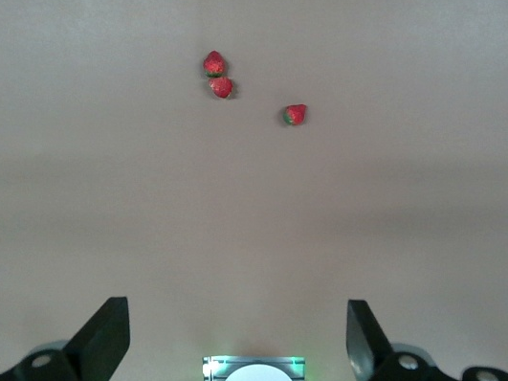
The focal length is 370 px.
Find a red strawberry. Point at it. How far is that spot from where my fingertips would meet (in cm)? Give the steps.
Where the fingertips would meet: at (242, 307), depth: about 16.4 cm
Red strawberry: at (213, 65), depth: about 54.1 cm
Ahead = object depth - fingertip depth = 54.1 - 16.4 = 37.7 cm
Right of the fingertips: about -6.6 cm
Down from the fingertips: about -21.7 cm
Total distance = sqrt(ahead^2 + right^2 + down^2) = sqrt(37.7^2 + (-6.6)^2 + (-21.7)^2) = 44.0 cm
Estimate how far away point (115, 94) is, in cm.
57.9
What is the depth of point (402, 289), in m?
0.668
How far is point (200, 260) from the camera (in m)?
0.655
